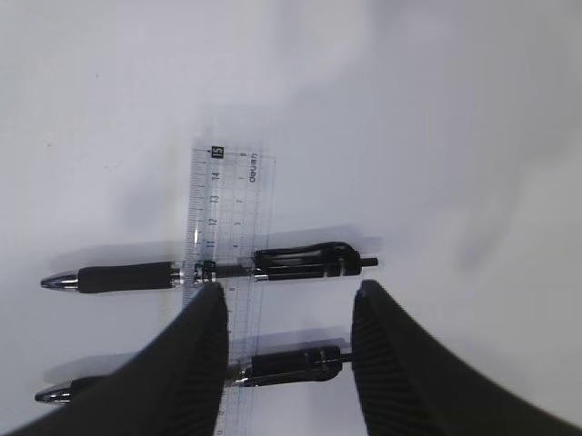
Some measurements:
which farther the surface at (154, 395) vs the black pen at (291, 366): The black pen at (291, 366)
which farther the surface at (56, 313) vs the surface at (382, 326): The surface at (56, 313)
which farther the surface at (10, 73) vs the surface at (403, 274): The surface at (403, 274)
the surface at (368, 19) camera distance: 199 mm
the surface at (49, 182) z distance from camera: 192 mm
